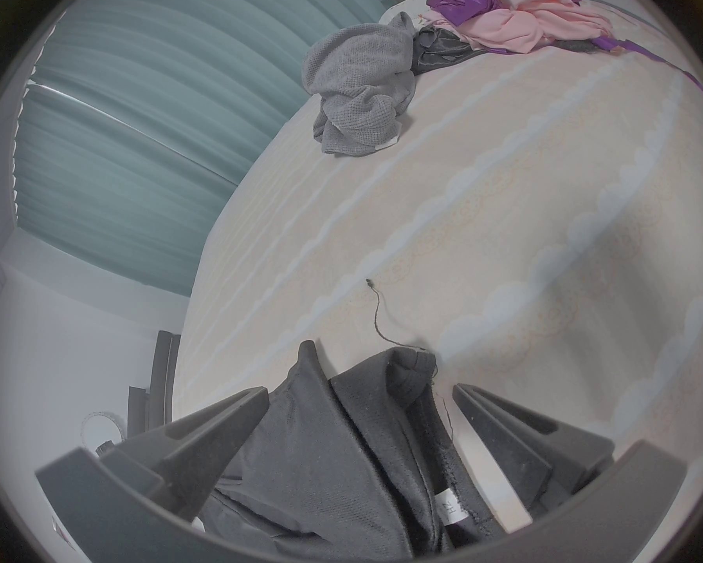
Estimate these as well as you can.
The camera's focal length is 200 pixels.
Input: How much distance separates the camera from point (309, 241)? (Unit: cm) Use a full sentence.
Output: The distance between the lens and point (309, 241) is 21.7 cm.
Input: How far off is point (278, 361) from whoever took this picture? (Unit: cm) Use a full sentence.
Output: In camera coordinates, point (278, 361) has a depth of 18.3 cm.
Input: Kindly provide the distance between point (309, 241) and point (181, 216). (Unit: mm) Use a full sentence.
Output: The real-world distance between point (309, 241) and point (181, 216) is approximately 1804 mm.
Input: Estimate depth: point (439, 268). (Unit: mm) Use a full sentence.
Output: The range from the camera to point (439, 268) is 113 mm.
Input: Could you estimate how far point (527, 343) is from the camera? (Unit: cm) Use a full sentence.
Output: The z-distance from the camera to point (527, 343) is 7.1 cm.
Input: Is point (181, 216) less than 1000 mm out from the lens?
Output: no
